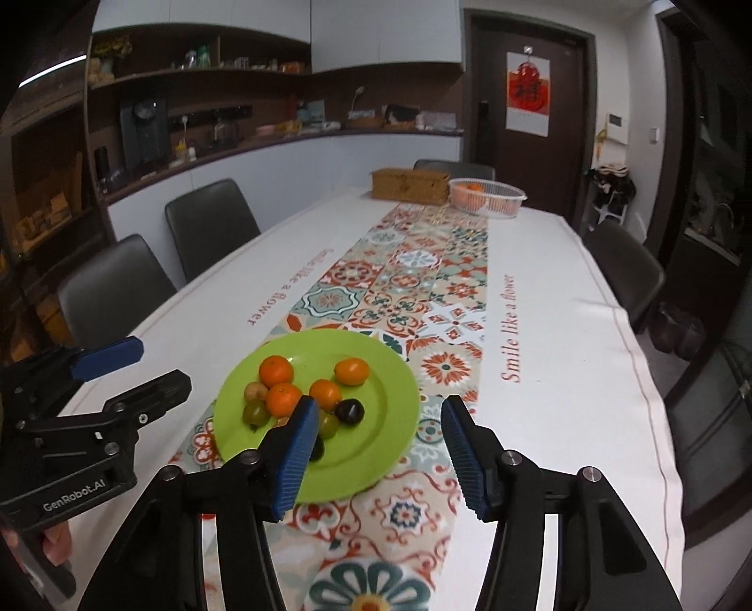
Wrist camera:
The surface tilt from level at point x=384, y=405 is 26 deg.
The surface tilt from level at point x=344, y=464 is 23 deg.
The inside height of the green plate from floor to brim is 1.5 cm.
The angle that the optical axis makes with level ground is 35 deg.
